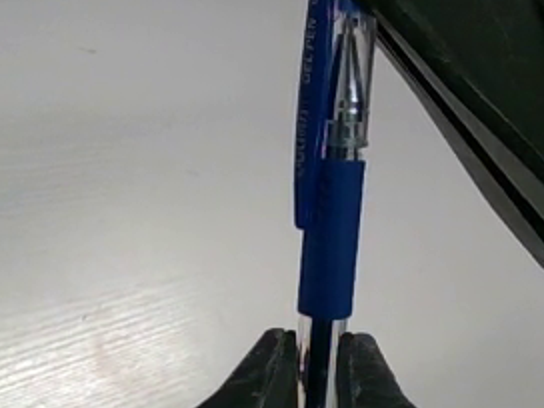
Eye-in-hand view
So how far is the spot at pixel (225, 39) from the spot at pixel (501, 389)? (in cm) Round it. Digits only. 33
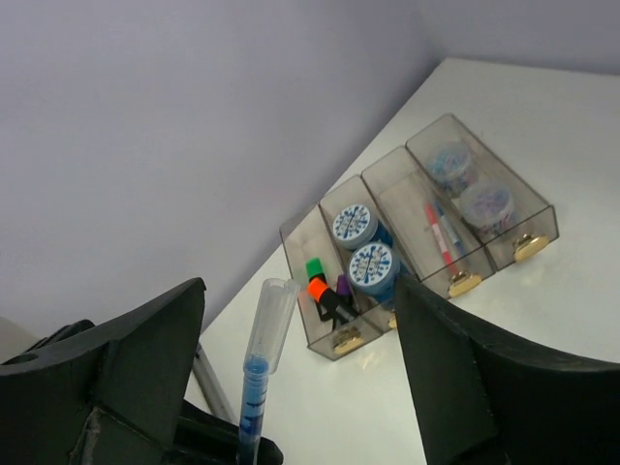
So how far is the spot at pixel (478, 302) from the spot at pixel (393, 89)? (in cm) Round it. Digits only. 45
